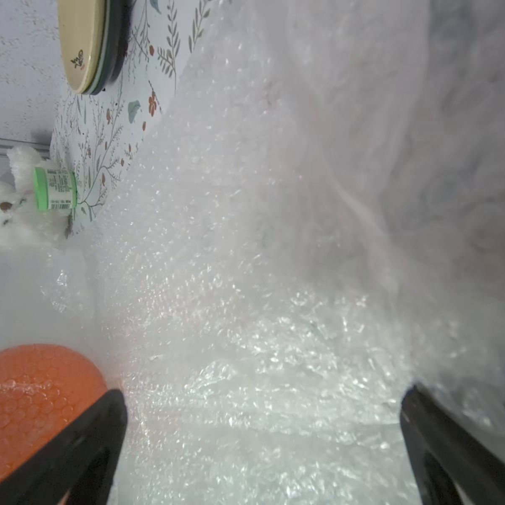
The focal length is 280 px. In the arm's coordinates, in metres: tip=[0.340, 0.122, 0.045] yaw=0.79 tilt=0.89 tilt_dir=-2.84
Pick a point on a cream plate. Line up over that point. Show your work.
Cream plate: pixel (76, 27)
Spot straight below the gripper: (331, 370)
Gap right in the picture ≈ -0.315 m
Gap up in the picture ≈ 0.254 m
Picture right, in the arm's axes = (cos(yaw), sin(yaw)) = (cos(0.79), sin(0.79)) = (0.704, 0.710)
Picture up, in the arm's axes = (-sin(yaw), cos(yaw)) = (-0.710, 0.704)
Move = gap right × picture right + gap up × picture up = -0.315 × (0.704, 0.710) + 0.254 × (-0.710, 0.704) = (-0.402, -0.045) m
New position = tip + move = (0.340, 0.122) + (-0.402, -0.045) = (-0.062, 0.077) m
Length of the move = √((-0.402)² + (-0.045)²) = 0.405 m
Already lined up (within 0.02 m)? 0.405 ≥ 0.02, so no
